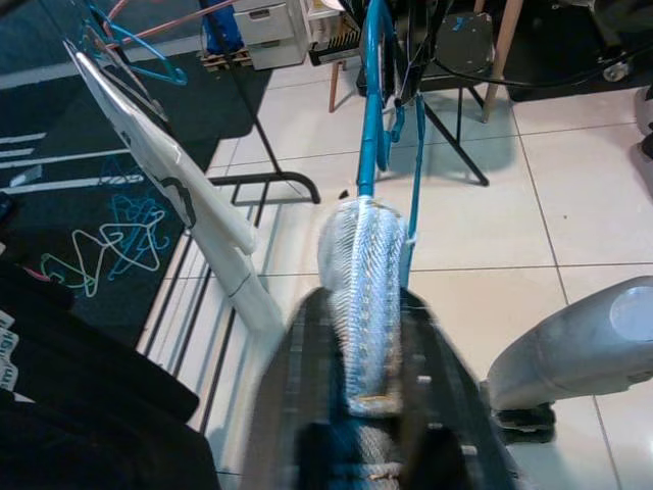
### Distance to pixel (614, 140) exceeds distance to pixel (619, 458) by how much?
About 53.6 cm

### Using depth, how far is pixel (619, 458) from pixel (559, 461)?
About 10.9 cm

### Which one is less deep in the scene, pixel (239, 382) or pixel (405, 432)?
Pixel (405, 432)

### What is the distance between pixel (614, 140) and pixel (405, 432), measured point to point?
About 161.3 cm

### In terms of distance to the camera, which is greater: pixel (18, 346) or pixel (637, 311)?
Pixel (18, 346)

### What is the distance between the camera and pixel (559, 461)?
About 83.5 cm

